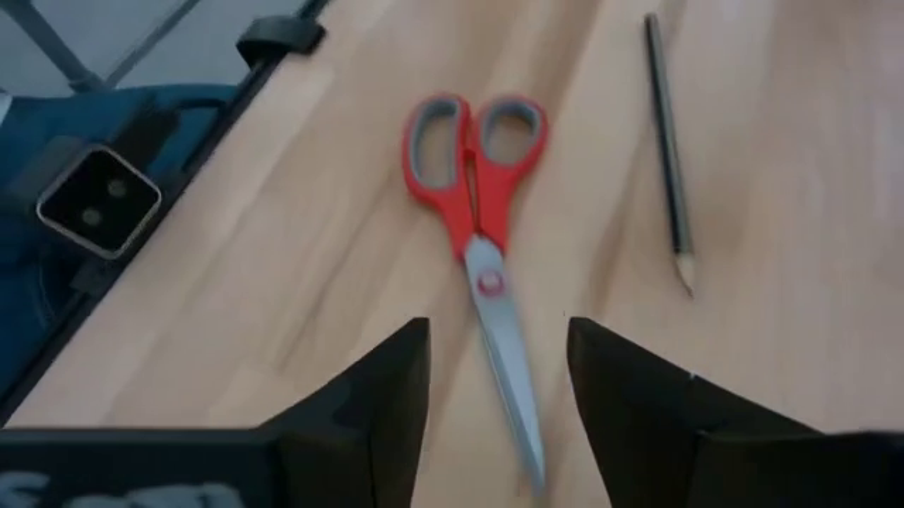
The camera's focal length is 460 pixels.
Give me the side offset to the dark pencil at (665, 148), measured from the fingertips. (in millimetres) Right 90 millimetres.
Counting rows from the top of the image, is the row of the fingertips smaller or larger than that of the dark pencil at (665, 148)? Larger.
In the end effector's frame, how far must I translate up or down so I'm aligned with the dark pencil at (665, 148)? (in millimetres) Up 28 millimetres.
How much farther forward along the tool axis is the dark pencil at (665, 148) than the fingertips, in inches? Approx. 4.9 inches.
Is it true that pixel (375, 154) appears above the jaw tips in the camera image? Yes.
